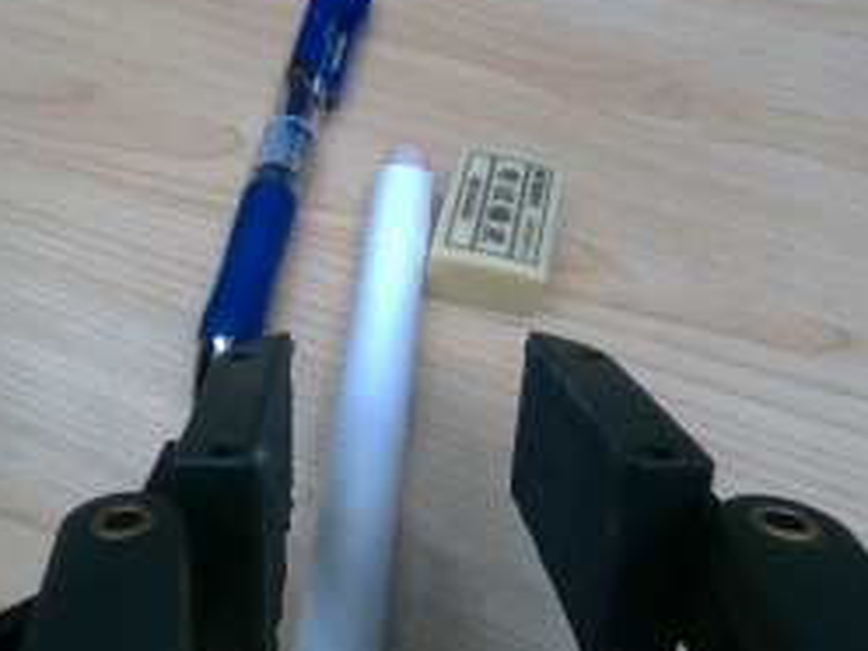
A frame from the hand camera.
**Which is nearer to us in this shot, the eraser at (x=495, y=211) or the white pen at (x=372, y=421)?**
the white pen

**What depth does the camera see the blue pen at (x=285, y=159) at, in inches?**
6.3 in

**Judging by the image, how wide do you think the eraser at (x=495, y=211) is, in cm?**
2.1 cm

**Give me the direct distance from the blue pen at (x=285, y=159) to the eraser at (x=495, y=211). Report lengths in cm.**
4.5 cm

